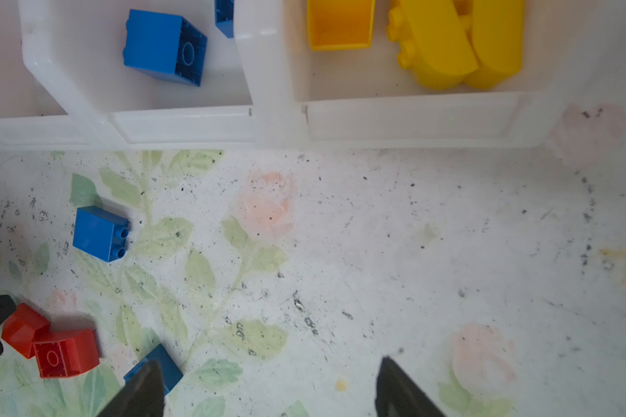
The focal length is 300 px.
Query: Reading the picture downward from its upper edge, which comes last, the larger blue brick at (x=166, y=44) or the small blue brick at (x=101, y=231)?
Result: The small blue brick
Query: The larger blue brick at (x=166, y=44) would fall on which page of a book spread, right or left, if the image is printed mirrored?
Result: Right
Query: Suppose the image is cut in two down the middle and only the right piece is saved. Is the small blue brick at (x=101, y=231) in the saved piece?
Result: No
